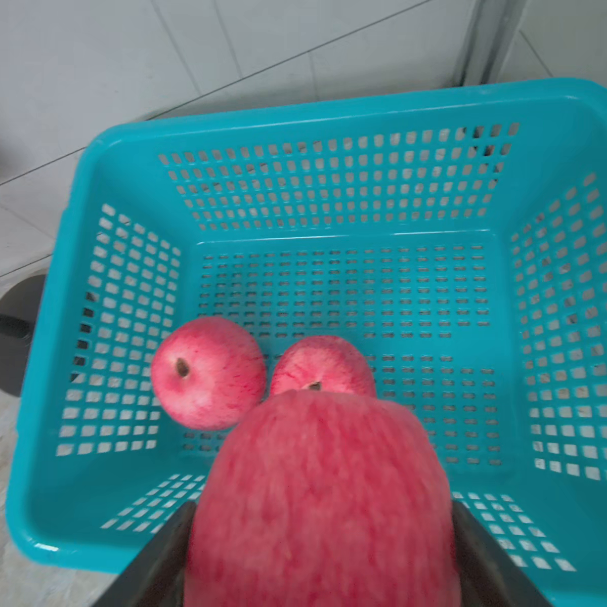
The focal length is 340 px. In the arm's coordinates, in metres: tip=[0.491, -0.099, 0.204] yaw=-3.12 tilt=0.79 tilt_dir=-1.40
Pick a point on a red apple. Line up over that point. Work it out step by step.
Red apple: at (209, 365)
Going straight down, the gripper lands at: (322, 510)
Error right in the picture ≈ -0.092 m
Error up in the picture ≈ 0.059 m
Picture right, in the arm's axes = (cos(yaw), sin(yaw)) = (cos(-3.12), sin(-3.12)) = (-1.000, -0.022)
Picture up, in the arm's axes = (-sin(yaw), cos(yaw)) = (0.022, -1.000)
Move = error right × picture right + error up × picture up = -0.092 × (-1.000, -0.022) + 0.059 × (0.022, -1.000) = (0.093, -0.057) m
Goal = tip + move = (0.491, -0.099) + (0.093, -0.057) = (0.584, -0.156) m
Distance to move = √(0.093² + (-0.057)²) = 0.109 m
Lined up to begin with (within 0.02 m)? 0.109 ≥ 0.02, so no
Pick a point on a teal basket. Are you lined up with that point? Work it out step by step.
Teal basket: at (442, 226)
Going straight down, the gripper lands at: (322, 510)
Error right in the picture ≈ 0.080 m
Error up in the picture ≈ 0.180 m
Picture right, in the arm's axes = (cos(yaw), sin(yaw)) = (cos(-3.12), sin(-3.12)) = (-1.000, -0.022)
Picture up, in the arm's axes = (-sin(yaw), cos(yaw)) = (0.022, -1.000)
Move = error right × picture right + error up × picture up = 0.080 × (-1.000, -0.022) + 0.180 × (0.022, -1.000) = (-0.076, -0.182) m
Goal = tip + move = (0.491, -0.099) + (-0.076, -0.182) = (0.415, -0.281) m
Distance to move = √((-0.076)² + (-0.182)²) = 0.197 m
Lined up (within 0.02 m)? 0.197 ≥ 0.02, so no
